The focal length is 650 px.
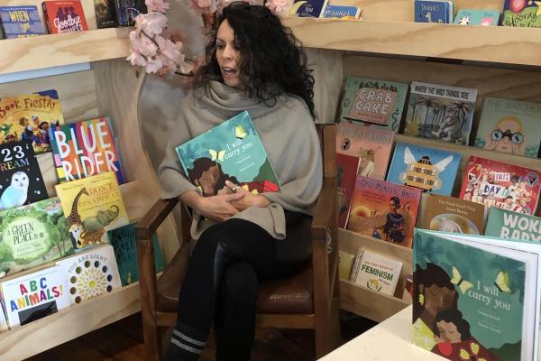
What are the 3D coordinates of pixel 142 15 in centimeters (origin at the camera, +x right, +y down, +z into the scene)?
(-42, -54, 215)

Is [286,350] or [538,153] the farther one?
[286,350]

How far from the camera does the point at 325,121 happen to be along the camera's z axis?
2.58 m

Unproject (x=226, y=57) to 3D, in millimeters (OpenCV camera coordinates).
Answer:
(-143, -404, 2131)

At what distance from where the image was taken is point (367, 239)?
2.31m

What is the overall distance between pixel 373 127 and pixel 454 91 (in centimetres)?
33

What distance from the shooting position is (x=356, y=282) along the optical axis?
92.6 inches

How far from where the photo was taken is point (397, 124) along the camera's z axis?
2.36 metres

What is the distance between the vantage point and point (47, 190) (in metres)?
2.31

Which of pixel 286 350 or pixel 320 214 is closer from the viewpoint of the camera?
pixel 320 214

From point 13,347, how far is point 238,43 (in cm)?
120

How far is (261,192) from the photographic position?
2.13m

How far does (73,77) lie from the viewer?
7.84 feet

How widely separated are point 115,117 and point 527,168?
1475mm

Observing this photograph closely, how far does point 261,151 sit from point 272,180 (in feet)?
0.35

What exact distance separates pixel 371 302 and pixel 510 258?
1189 millimetres

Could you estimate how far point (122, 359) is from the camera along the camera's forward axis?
2447 millimetres

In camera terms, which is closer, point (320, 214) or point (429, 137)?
point (320, 214)

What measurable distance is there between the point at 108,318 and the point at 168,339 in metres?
0.25

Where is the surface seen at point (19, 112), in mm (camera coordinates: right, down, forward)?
(-854, -232, 2211)

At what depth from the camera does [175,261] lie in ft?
6.96
